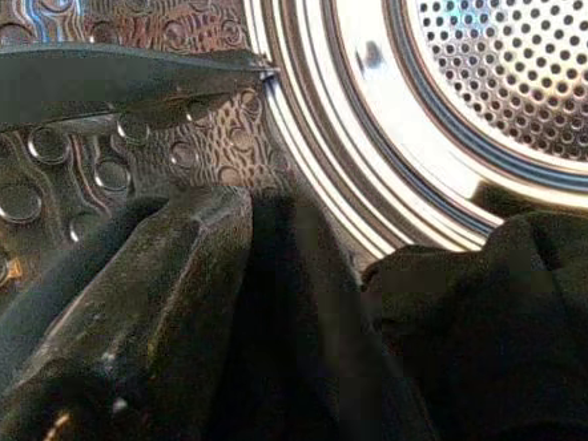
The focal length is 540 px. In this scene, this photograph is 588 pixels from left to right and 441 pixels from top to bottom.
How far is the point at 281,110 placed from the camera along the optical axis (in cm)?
48.5

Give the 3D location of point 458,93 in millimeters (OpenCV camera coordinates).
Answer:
(145, -112, 457)

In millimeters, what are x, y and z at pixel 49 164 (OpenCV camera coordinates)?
(-135, -32, 308)

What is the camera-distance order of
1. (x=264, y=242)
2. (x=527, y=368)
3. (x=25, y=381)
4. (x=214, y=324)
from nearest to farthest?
(x=25, y=381) < (x=214, y=324) < (x=264, y=242) < (x=527, y=368)

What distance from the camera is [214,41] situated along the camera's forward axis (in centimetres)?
43.7

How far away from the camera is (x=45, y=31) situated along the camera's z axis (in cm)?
30.4

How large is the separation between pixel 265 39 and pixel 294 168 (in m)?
0.118

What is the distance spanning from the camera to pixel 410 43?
0.464 metres

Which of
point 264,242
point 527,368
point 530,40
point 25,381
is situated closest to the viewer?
point 25,381

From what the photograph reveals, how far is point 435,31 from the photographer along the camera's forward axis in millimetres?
452

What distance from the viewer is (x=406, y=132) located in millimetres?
475

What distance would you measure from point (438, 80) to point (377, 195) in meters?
0.117

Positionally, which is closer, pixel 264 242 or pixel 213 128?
pixel 264 242

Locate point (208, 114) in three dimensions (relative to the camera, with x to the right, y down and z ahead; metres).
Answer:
(-0.069, -0.086, 0.437)

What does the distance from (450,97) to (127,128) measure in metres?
0.272

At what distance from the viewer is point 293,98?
48.2 cm

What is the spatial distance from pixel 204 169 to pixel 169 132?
0.042 m

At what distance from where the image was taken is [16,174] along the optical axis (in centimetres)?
29.1

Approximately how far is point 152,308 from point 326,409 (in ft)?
0.135

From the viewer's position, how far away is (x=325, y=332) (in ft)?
0.316

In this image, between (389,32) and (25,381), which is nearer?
(25,381)

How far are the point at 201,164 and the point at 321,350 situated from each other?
0.347 meters
